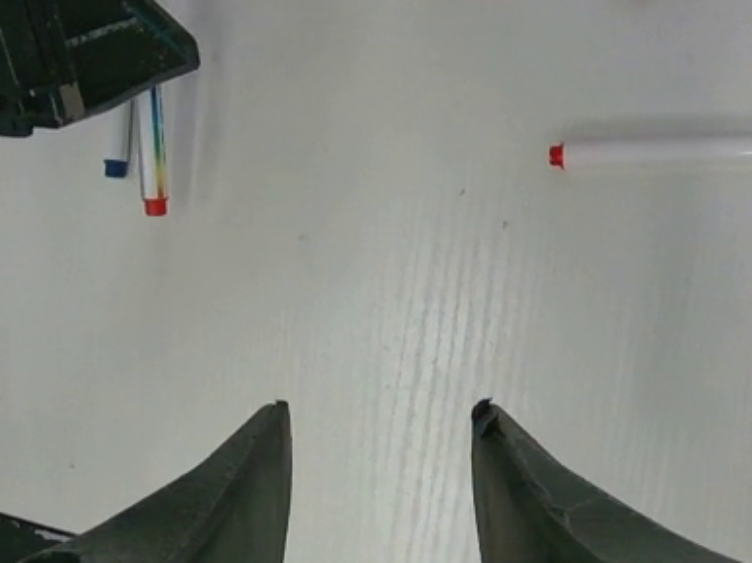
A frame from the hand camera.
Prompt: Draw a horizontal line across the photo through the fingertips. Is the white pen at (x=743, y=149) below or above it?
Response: Above

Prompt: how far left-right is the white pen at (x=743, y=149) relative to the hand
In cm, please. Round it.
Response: Right by 12 cm

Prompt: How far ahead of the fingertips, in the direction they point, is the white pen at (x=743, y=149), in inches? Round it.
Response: 5 in

